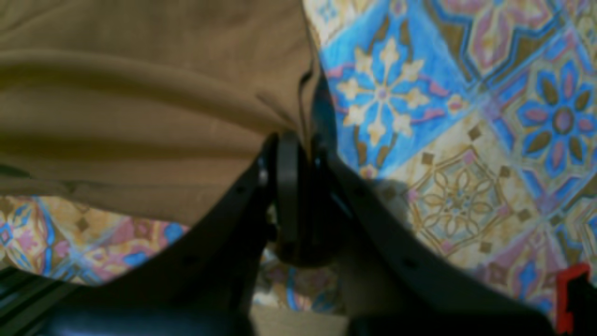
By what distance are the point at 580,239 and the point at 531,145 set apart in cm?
7.8

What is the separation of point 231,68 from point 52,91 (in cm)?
10.1

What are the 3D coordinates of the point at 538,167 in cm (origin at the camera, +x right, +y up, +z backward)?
(15.9, 0.1, -16.7)

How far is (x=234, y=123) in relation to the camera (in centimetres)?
14.2

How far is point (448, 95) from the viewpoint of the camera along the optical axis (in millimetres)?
161

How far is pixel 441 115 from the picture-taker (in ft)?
0.533

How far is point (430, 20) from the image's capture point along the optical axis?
155 millimetres

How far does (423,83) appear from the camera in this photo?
0.524 ft

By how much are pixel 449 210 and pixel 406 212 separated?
0.029 metres

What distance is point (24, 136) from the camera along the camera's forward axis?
143 mm

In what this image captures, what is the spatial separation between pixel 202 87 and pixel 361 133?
98mm

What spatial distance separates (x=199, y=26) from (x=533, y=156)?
0.222 metres

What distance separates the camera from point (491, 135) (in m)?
0.164

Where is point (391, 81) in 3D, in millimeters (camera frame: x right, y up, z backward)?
(58, 54, -159)

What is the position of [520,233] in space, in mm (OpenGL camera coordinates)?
(152, -44, -172)

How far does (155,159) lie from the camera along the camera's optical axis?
0.493 feet

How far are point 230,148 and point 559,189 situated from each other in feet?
0.713

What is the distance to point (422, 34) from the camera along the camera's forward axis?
156 mm
